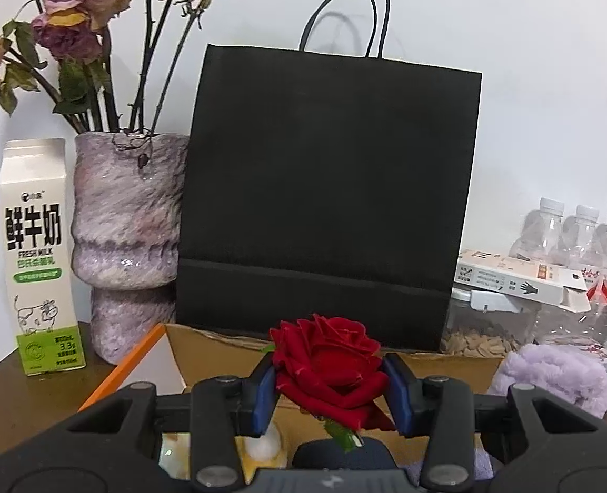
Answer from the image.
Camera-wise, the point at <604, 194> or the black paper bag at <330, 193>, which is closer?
the black paper bag at <330, 193>
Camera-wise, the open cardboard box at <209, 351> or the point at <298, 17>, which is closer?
the open cardboard box at <209, 351>
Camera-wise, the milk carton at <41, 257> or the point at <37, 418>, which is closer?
the point at <37, 418>
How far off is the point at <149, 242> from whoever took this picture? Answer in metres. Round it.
about 0.34 m
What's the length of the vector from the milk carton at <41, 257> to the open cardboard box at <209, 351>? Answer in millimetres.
about 186 mm
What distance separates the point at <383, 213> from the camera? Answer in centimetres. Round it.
about 33 cm
